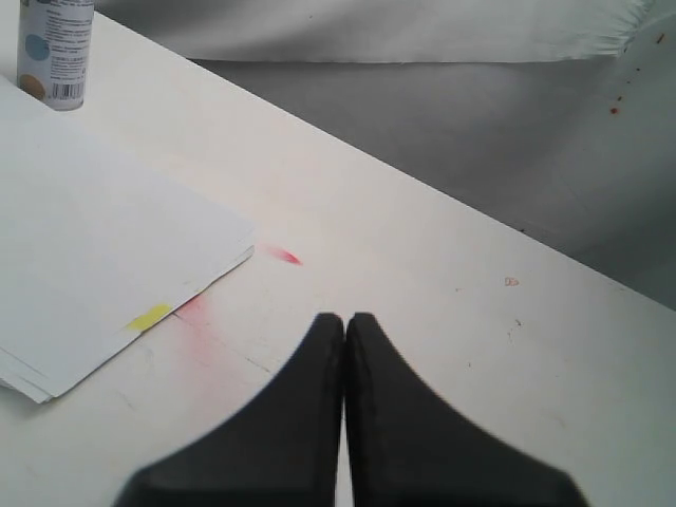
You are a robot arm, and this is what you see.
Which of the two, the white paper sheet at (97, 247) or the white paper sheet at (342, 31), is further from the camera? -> the white paper sheet at (342, 31)
